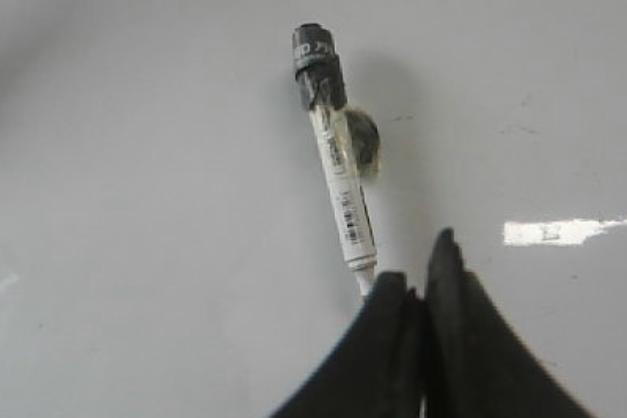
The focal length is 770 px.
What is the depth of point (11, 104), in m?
0.38
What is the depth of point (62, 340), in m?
0.36
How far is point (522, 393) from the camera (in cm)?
8.1
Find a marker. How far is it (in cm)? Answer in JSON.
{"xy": [315, 60], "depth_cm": 34.9}
